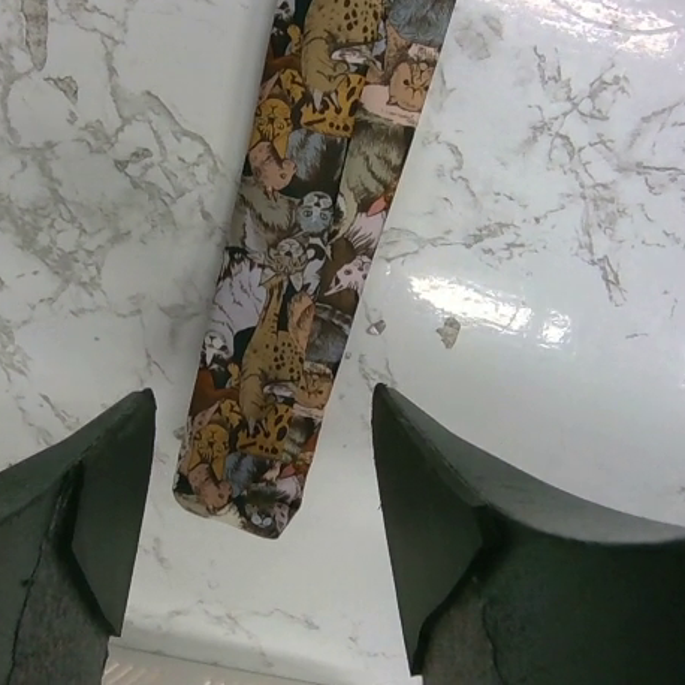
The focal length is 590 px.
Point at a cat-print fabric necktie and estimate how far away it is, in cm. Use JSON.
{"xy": [356, 38], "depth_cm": 16.3}
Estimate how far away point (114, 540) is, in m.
0.11
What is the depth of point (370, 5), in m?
0.16
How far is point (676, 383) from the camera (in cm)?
20.3
